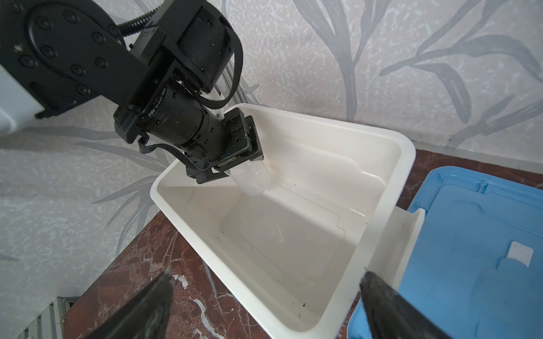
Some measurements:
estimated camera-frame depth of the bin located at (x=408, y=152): 20.5 centimeters
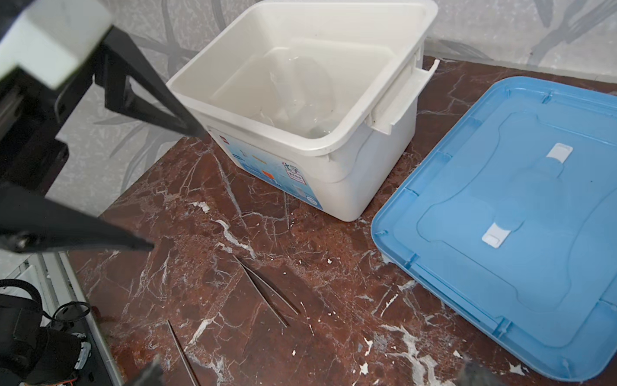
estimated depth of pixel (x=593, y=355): 25.4 centimeters
